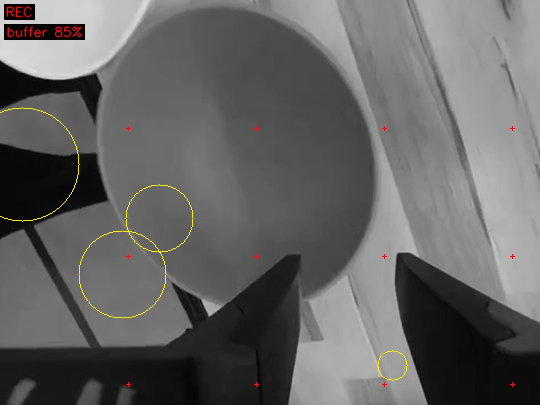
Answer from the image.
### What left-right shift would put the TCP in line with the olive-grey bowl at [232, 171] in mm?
66 millimetres left.

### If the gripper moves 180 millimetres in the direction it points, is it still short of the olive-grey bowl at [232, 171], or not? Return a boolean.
False

